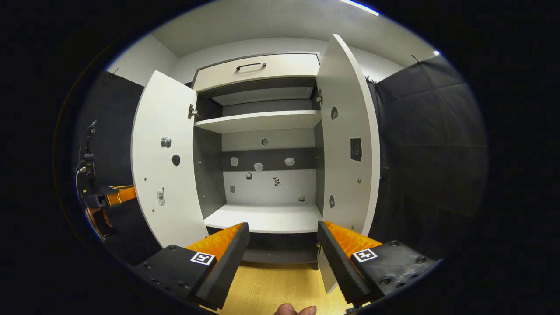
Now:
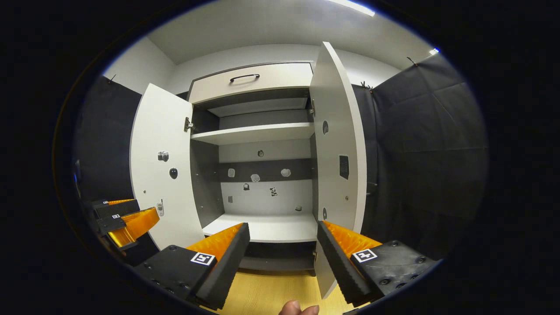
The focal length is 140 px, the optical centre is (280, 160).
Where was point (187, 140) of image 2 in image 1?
[190, 127]
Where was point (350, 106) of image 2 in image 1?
[363, 91]
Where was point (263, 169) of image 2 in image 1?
[266, 158]
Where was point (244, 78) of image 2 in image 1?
[250, 67]
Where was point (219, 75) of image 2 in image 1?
[225, 63]
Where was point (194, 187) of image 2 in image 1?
[196, 176]
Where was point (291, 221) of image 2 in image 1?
[294, 211]
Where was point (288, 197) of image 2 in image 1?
[292, 186]
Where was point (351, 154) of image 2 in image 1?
[364, 136]
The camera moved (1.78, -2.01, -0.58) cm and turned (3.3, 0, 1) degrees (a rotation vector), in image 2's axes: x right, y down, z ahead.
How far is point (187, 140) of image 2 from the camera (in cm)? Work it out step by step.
Match in image 1: (190, 127)
Lens distortion: too large to triangulate
Depth by eye ≈ 41.8 cm
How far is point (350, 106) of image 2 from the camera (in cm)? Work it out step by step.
Match in image 1: (363, 91)
Lens distortion: too large to triangulate
Depth by eye ≈ 16.1 cm
